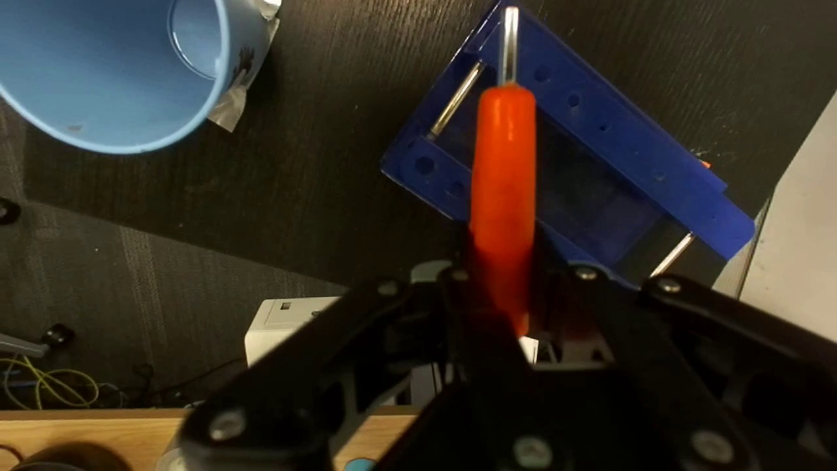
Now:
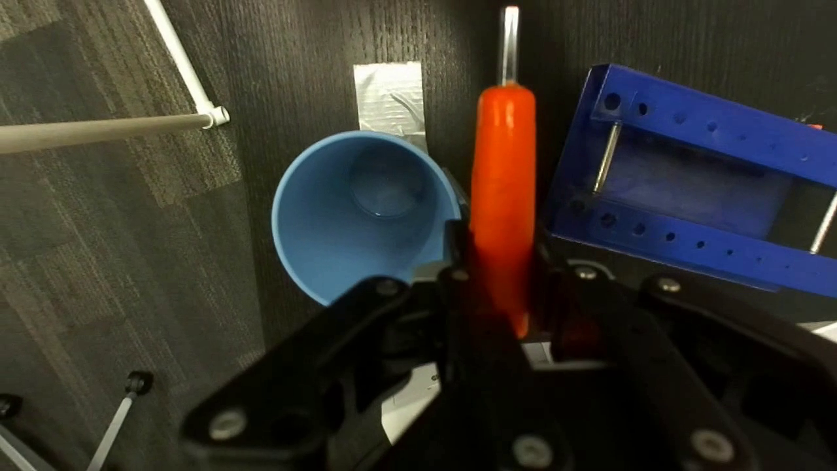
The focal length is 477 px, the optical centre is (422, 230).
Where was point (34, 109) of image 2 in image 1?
out of view
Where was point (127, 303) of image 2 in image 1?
[15, 123]
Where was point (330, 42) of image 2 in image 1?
out of view
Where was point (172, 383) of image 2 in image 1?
[42, 224]
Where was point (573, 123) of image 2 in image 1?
[456, 56]
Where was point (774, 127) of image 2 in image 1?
[642, 129]
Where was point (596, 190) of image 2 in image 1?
[434, 131]
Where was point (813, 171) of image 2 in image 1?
[666, 198]
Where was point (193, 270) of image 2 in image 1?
hidden
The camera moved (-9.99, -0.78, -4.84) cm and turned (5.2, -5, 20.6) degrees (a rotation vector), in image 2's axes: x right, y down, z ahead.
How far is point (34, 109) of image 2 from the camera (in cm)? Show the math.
Same point in image 1: out of view, so can't triangulate
Depth by eye: about 120.5 cm
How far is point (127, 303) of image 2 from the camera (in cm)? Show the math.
Same point in image 1: (15, 123)
Lens distortion: small
Without the rotation = (15, 123) rotated by (-5.2, 5, -20.6) degrees = (79, 304)
Disparity in x = 79 - 127 = -48 px
Pixels from centre = 79 - 422 = -343 px
Depth = (focal length * move right - pixels from centre * move ahead) / disparity = (477 * (-9.99) - (-343) * (-4.84)) / (-48) = (-4765.23 - 1660.12) / (-48) = -6425.35 / (-48) = 133.9 cm
